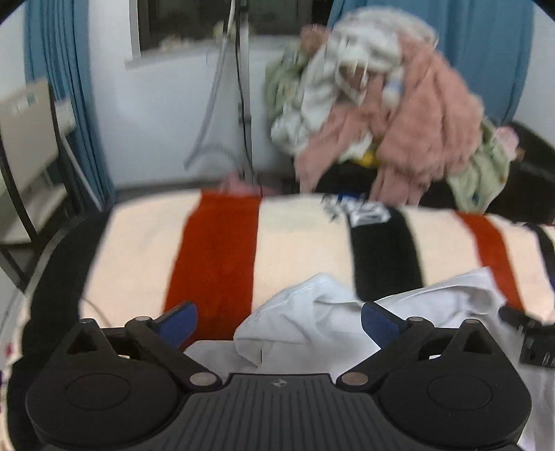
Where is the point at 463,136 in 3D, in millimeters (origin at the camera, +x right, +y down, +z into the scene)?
(623, -366, 678)

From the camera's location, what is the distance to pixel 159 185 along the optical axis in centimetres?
139.3

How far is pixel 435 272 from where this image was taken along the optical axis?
0.839ft

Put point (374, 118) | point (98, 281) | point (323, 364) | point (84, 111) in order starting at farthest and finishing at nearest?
1. point (84, 111)
2. point (374, 118)
3. point (98, 281)
4. point (323, 364)

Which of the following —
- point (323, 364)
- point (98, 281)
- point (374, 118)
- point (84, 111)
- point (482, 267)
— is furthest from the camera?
point (84, 111)

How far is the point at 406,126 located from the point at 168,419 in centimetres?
83.9

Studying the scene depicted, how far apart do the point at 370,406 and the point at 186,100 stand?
1387mm

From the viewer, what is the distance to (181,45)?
91.4 cm

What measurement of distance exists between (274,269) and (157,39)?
1.41 meters

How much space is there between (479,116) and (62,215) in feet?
5.92

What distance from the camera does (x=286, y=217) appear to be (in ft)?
0.95

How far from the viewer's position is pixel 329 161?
2.554ft

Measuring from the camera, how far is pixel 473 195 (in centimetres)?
81.9

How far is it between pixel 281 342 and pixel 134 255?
0.563 ft

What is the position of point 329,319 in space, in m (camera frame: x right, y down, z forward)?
(0.036, 0.061, 0.197)

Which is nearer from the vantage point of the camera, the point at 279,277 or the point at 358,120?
the point at 279,277

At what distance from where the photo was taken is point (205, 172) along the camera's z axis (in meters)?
1.38

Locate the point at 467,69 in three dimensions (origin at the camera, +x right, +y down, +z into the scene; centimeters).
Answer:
(102.6, -96.4, 90.9)

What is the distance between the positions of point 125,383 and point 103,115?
157.0 cm

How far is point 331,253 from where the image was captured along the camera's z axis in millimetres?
265

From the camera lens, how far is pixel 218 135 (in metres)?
1.20

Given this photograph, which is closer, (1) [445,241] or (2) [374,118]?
(1) [445,241]
